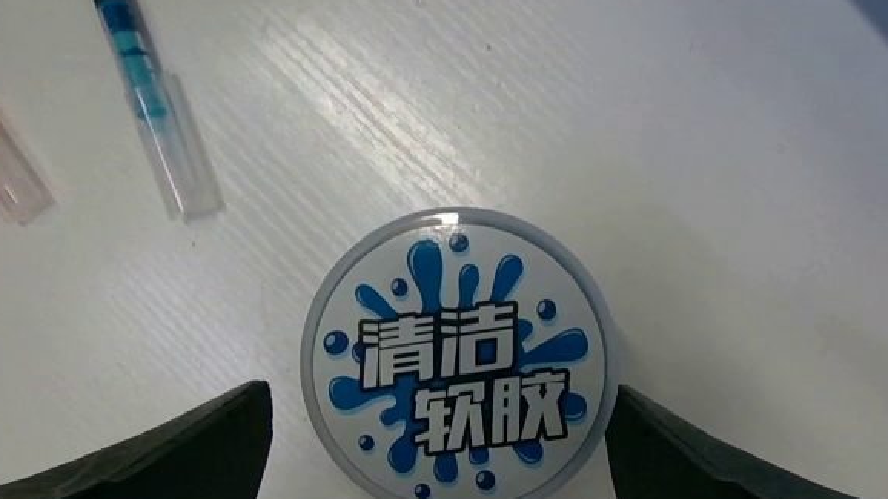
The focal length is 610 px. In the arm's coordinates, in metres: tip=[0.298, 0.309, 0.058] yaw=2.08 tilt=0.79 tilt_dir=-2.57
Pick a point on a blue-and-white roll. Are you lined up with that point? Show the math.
Blue-and-white roll: pixel (460, 360)
Going straight down, the gripper lands at: (435, 398)
Error right in the picture ≈ 0.009 m
Error up in the picture ≈ 0.013 m
Picture right, in the arm's axes = (cos(yaw), sin(yaw)) = (cos(2.08), sin(2.08)) = (-0.487, 0.873)
Picture up, in the arm's axes = (-sin(yaw), cos(yaw)) = (-0.873, -0.487)
Move = error right × picture right + error up × picture up = 0.009 × (-0.487, 0.873) + 0.013 × (-0.873, -0.487) = (-0.016, 0.002) m
Target = tip + move = (0.298, 0.309) + (-0.016, 0.002) = (0.282, 0.311) m
Distance to move = √((-0.016)² + 0.002²) = 0.016 m
Lined up (within 0.02 m)? 0.016 < 0.02, so yes
